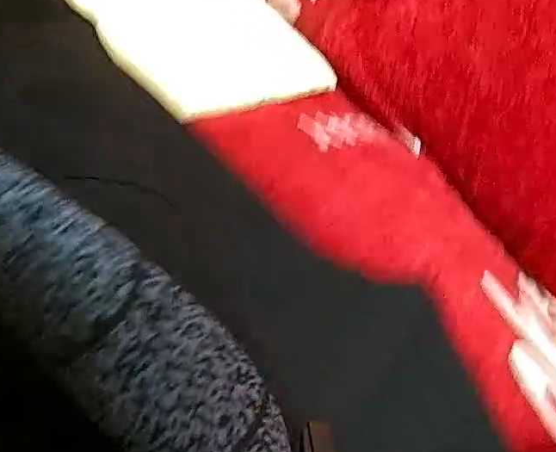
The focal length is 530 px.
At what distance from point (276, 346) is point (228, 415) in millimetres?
86

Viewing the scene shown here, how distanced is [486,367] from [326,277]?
15.5 centimetres

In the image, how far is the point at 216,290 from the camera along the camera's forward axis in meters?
0.177

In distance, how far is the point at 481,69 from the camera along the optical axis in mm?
445

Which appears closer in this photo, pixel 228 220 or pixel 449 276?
pixel 228 220

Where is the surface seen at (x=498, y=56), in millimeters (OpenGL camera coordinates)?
(197, 159, -436)

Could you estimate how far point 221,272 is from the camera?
185 mm

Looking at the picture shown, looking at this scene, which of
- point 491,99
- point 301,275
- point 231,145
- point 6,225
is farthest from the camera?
point 491,99

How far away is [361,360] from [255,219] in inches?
2.78

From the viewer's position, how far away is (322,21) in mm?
518

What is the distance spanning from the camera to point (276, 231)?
218mm

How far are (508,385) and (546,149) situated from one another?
22.9cm

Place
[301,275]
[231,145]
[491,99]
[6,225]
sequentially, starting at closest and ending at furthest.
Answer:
[6,225] < [301,275] < [231,145] < [491,99]

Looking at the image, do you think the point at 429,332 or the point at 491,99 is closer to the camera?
the point at 429,332

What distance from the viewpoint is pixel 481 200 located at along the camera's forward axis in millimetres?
481

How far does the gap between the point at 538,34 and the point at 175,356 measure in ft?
1.509

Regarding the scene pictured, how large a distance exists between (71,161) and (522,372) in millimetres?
306

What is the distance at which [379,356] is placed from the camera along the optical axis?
0.635 ft

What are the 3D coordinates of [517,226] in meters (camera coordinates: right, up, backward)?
(0.224, 0.006, -0.464)

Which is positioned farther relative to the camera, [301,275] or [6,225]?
[301,275]

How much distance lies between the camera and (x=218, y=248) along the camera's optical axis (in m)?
0.193

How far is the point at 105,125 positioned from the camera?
21.1 centimetres

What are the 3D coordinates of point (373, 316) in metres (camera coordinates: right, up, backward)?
(0.038, -0.035, -0.207)
